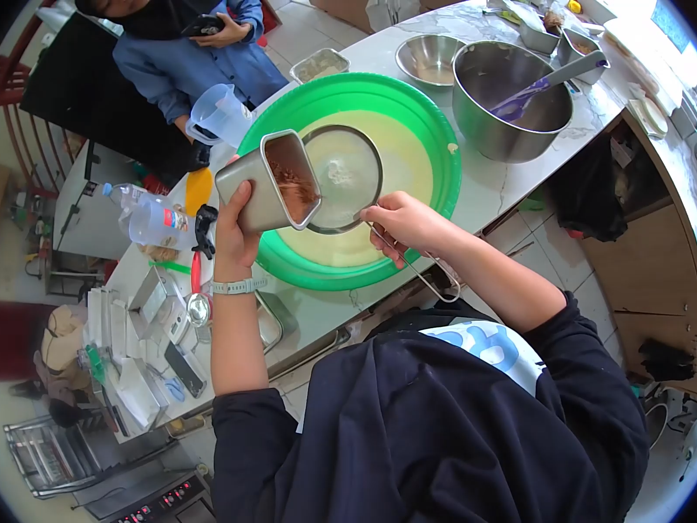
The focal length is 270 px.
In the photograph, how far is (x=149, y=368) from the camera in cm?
62.6

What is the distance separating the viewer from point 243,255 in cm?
33.4

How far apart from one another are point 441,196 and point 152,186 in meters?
1.877

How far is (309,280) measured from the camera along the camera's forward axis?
0.378 metres

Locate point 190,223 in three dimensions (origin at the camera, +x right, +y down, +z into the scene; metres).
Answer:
(-0.392, -0.097, 0.583)

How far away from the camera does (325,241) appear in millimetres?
457

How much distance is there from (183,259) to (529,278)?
2.387 ft

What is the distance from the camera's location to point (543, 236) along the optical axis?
1.058 metres

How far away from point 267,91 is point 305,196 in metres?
0.545

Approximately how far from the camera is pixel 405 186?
1.405 feet

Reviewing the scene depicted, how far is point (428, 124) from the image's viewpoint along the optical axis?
14.95 inches

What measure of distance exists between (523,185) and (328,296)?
449mm

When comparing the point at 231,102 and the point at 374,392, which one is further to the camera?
the point at 231,102

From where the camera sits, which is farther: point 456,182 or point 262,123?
point 262,123

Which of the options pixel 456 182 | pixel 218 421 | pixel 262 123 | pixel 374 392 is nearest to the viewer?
pixel 374 392

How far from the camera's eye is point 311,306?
1.696 feet

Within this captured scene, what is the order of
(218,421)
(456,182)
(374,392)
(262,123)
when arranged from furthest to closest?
(262,123), (456,182), (218,421), (374,392)

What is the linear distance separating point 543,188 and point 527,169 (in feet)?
2.259

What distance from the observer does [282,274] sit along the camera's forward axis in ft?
1.281

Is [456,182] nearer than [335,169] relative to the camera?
Yes

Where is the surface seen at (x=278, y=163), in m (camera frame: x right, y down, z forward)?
(-0.101, -0.143, 0.363)

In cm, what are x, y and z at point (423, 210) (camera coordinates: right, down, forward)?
(8.3, -5.6, 28.5)

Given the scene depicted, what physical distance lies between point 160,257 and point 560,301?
84.1 centimetres
